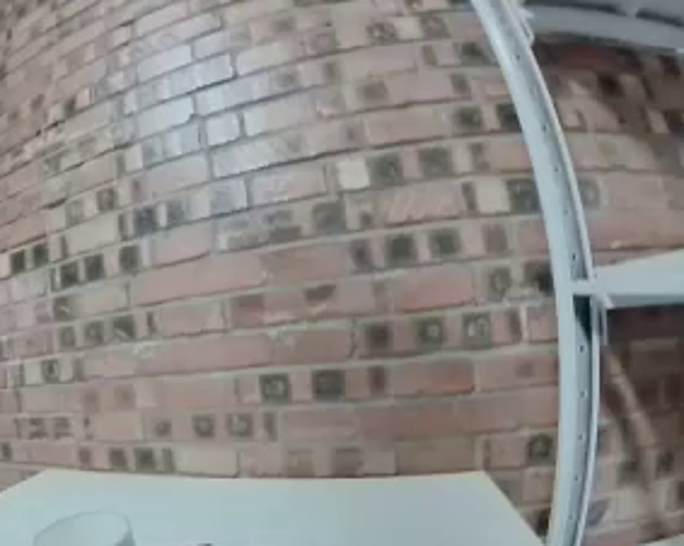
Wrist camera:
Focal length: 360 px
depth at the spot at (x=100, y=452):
52.0 centimetres
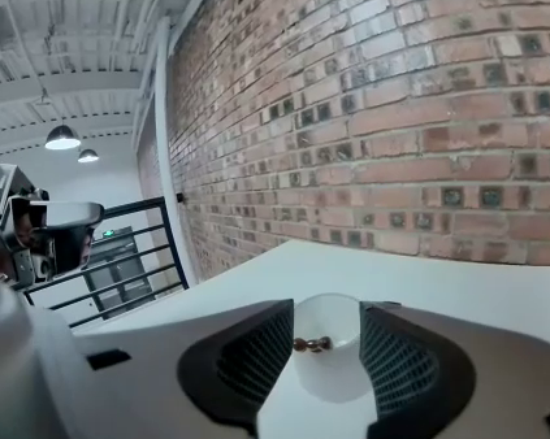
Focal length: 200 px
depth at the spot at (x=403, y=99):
32.5 centimetres
